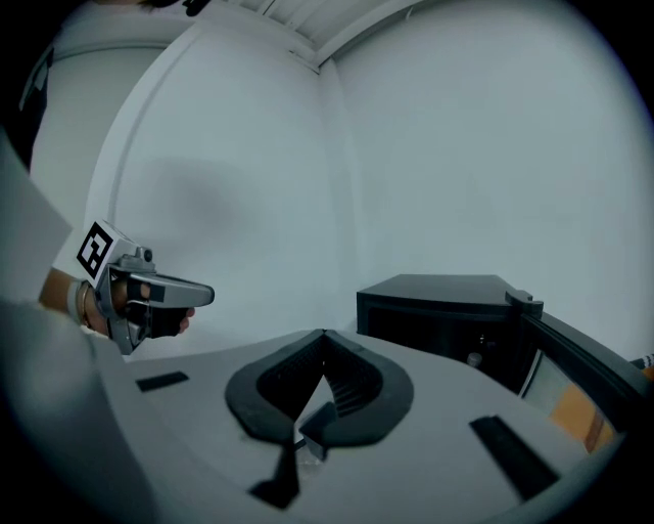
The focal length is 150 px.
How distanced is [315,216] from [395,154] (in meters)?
0.481

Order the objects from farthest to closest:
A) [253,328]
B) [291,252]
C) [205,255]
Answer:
1. [291,252]
2. [253,328]
3. [205,255]

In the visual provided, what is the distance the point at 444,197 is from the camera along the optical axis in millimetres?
479

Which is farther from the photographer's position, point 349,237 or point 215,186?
point 349,237

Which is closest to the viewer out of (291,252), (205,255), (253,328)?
(205,255)

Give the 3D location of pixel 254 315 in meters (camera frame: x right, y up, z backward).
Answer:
(-0.269, -0.218, -0.528)

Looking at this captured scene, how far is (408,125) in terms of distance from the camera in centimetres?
52.0

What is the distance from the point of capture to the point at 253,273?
1.756ft

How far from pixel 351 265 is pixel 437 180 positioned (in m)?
0.531

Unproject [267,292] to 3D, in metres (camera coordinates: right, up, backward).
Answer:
(-0.230, -0.134, -0.567)

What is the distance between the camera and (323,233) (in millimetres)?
775

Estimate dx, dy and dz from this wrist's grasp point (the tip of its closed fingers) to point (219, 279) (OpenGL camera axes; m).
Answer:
(-0.350, -0.021, -0.343)

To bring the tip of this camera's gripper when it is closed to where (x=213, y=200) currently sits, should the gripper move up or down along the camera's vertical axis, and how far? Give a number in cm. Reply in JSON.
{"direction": "up", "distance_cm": 24.7}

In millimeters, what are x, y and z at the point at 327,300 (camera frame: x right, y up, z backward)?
(5, -222, -782)

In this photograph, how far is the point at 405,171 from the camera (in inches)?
22.47

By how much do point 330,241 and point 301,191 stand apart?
0.287 m

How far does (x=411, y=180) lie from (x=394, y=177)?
3.04 inches

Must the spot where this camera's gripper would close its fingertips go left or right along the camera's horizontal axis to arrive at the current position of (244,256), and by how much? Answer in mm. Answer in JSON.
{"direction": "left", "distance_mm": 286}

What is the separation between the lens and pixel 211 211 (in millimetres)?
431

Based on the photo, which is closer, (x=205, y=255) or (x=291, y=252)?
(x=205, y=255)

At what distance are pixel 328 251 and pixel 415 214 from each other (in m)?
0.445

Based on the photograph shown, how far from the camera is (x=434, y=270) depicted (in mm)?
532

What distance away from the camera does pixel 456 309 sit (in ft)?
0.748

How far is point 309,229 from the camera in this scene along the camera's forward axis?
0.713 m

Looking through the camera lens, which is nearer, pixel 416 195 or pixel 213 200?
pixel 213 200

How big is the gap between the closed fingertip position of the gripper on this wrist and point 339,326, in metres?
0.789

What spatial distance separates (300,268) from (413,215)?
1.744 ft
